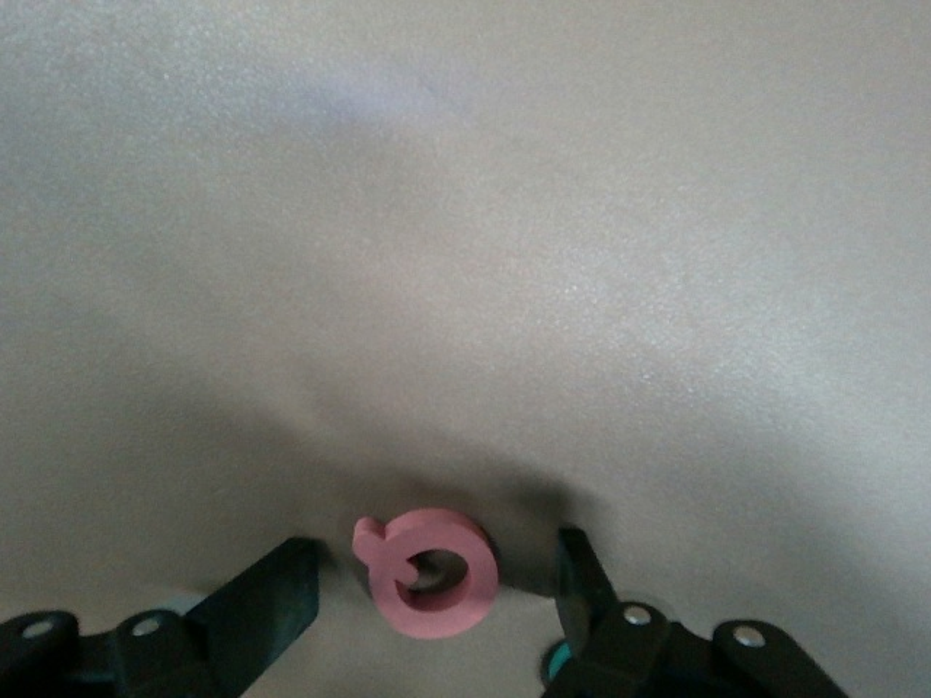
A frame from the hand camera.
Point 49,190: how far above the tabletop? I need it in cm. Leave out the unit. 0.0
